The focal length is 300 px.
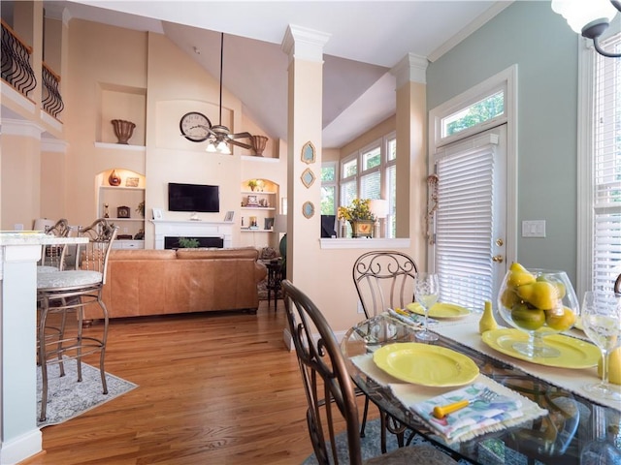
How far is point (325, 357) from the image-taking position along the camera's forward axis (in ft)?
7.65

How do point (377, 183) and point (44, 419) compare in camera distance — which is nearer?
point (44, 419)

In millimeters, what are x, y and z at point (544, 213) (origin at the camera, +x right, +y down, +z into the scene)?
(1649, -133, 2137)

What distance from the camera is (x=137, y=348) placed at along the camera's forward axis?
2.82 m

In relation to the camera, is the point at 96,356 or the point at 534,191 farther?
the point at 96,356

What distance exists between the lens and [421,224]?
3.31 meters

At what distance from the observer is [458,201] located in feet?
9.45

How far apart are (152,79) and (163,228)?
3.46 m

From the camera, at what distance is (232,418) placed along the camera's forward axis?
1.79 m

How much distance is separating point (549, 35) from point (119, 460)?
11.9 feet

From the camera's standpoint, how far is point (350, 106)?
5.16 meters

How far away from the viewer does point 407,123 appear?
11.0 feet

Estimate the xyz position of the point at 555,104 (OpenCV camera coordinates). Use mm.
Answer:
(1669, -876, 2068)

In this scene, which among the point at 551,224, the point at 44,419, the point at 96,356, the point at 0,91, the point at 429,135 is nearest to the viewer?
the point at 44,419

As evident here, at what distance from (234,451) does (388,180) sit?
5.15 m

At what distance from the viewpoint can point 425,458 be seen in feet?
2.96

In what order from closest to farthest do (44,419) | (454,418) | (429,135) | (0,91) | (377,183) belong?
1. (454,418)
2. (44,419)
3. (429,135)
4. (0,91)
5. (377,183)

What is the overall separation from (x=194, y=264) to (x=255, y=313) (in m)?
1.02

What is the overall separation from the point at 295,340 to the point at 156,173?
7273 mm

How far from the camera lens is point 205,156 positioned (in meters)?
7.36

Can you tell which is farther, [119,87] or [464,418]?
[119,87]

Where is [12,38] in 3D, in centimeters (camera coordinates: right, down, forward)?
(-450, -294, 458)

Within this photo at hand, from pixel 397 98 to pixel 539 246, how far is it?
2241mm
